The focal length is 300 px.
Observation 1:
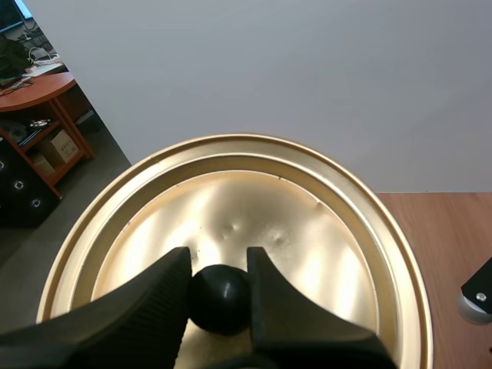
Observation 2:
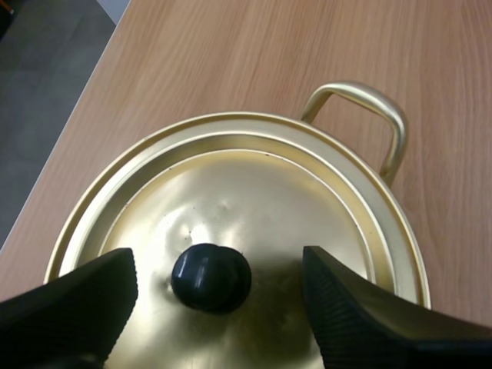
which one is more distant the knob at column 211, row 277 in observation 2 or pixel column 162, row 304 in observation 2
Pixel column 162, row 304 in observation 2.
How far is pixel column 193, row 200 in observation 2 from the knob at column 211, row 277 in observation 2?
Around 5.1 centimeters.
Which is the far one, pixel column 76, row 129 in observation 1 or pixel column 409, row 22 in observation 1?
Pixel column 76, row 129 in observation 1.
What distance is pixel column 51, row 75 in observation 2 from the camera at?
145.1 centimeters or so.
